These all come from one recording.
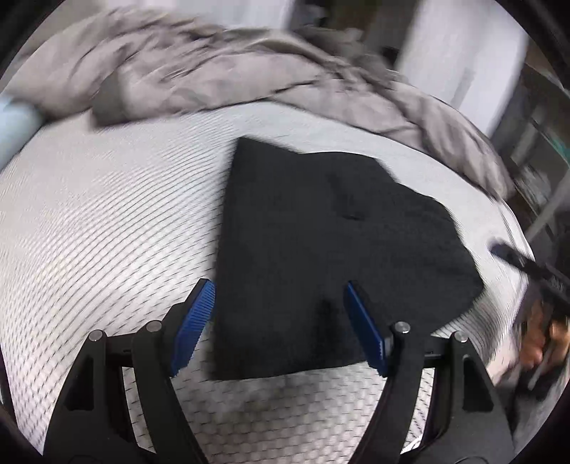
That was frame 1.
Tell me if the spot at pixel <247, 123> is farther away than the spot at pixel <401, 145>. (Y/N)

N.

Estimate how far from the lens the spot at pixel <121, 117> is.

Looks like 13.1 inches.

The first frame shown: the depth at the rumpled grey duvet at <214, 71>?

The depth is 17.8 inches.

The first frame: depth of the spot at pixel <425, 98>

Somewhere near 22.4 inches.

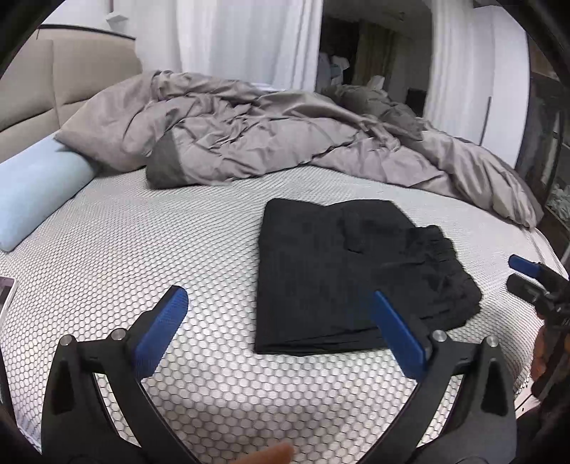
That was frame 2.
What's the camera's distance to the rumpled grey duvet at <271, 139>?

About 24.3 inches.

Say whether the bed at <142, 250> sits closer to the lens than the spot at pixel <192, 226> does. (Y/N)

Y.

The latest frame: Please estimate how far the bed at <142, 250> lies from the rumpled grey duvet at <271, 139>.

Approximately 18.6 inches.

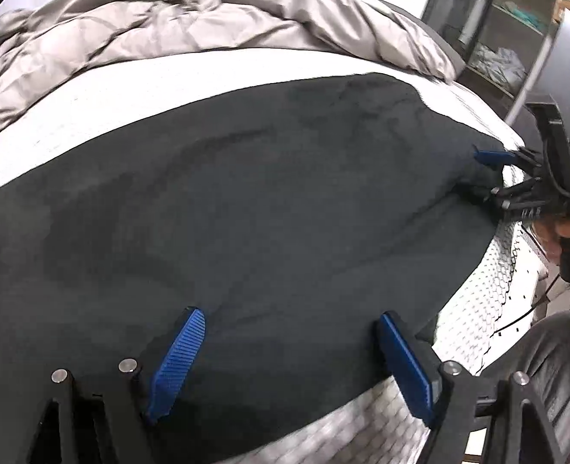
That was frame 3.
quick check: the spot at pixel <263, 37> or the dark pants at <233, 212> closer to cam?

The dark pants at <233, 212>, it seems.

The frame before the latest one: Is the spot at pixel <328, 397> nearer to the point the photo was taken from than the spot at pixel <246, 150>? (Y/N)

Y.

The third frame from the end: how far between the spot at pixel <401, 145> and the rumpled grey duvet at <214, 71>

It comes to 24.6 inches.

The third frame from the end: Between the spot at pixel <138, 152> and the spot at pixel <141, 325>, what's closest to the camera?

Closer: the spot at pixel <141, 325>

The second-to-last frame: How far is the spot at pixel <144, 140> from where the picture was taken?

20.6 inches, roughly.

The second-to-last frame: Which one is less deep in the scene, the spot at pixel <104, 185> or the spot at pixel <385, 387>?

The nearer one is the spot at pixel <385, 387>.

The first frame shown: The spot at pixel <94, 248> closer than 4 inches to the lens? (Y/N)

N.

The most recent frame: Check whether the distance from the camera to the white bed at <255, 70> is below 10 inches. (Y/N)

N.

